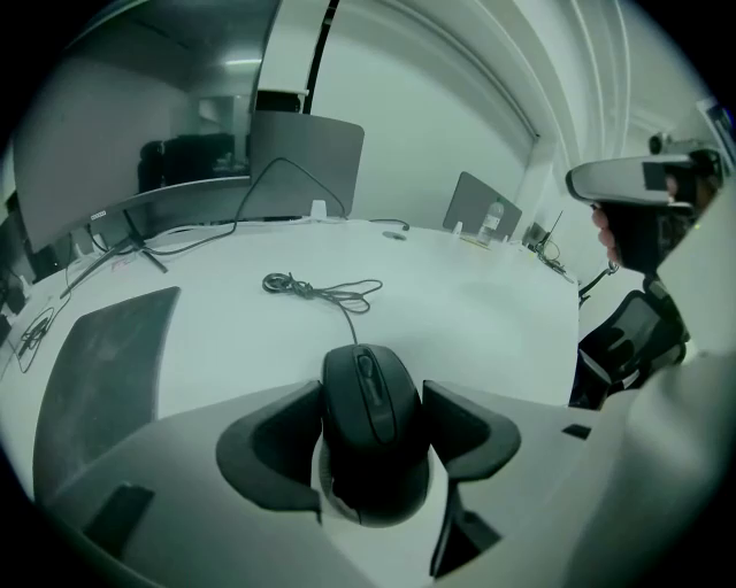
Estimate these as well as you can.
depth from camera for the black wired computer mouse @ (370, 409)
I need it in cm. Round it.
9cm.

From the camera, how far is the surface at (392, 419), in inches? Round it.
3in.

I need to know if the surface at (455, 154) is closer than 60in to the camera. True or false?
True.

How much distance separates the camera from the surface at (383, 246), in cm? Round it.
38cm.

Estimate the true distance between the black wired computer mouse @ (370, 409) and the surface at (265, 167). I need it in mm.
462mm.

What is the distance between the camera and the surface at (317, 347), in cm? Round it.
15cm.

